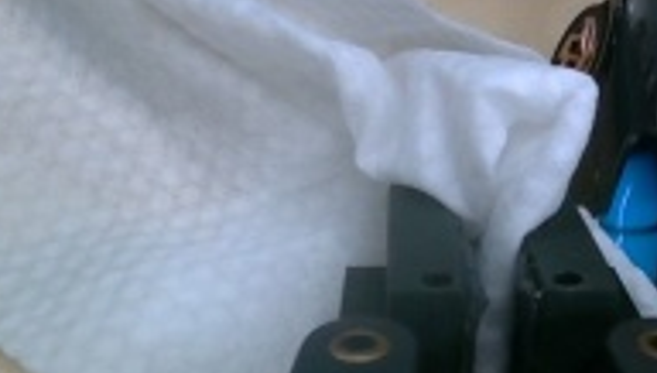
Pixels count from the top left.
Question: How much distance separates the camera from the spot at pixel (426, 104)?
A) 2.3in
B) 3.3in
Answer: B

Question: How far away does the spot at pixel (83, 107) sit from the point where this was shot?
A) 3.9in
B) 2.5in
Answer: A

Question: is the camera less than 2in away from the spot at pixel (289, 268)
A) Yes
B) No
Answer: B

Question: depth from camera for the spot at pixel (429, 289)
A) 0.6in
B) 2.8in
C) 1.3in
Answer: B

